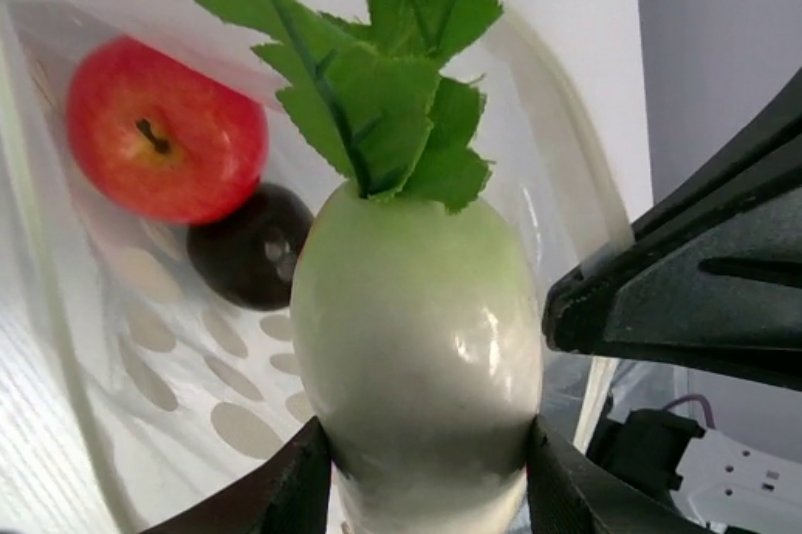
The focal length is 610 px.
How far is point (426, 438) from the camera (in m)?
0.13
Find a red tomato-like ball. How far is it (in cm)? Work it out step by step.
Pixel: (166, 127)
Edges: (124, 207), (194, 72)
Apparent size = sqrt((194 - 124)^2 + (207 - 72)^2) = 152 px
Actual size ≈ 6.5 cm
Depth = focal length * actual size / apparent size = 610 * 6.5 / 152 = 26.1 cm
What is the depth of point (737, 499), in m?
0.45
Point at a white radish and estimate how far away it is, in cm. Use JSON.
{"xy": [417, 367], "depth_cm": 11.9}
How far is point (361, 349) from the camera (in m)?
0.12
